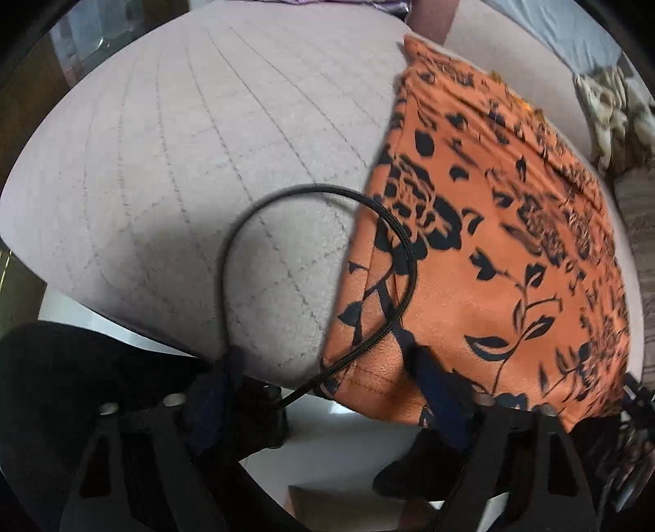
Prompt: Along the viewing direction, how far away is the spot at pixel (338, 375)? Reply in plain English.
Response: The spot at pixel (338, 375) sits 10.8 cm from the camera.

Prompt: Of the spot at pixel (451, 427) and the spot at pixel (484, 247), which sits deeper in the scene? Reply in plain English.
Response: Depth comparison of the spot at pixel (451, 427) and the spot at pixel (484, 247): the farther is the spot at pixel (484, 247).

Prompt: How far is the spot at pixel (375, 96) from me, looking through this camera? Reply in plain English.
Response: From the viewpoint of this photo, the spot at pixel (375, 96) is 17.8 cm away.

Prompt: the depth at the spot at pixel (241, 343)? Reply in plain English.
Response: The spot at pixel (241, 343) appears at a camera distance of 10.4 cm.

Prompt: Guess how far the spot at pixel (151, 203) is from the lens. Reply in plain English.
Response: The range from the camera to the spot at pixel (151, 203) is 11.3 cm.

